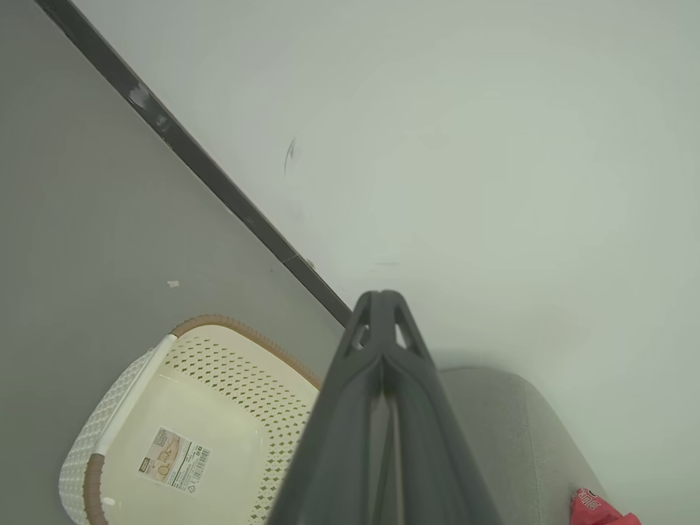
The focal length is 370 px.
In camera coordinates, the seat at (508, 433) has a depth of 601 mm.
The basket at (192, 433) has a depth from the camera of 470 mm.
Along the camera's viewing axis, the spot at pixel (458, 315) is 699 mm out.
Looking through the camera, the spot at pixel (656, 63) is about 345 mm away.
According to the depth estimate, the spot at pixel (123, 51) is 522 mm from the camera.
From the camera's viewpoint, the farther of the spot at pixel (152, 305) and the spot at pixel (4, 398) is the spot at pixel (152, 305).
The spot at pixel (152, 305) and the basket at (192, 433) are 166 mm apart.
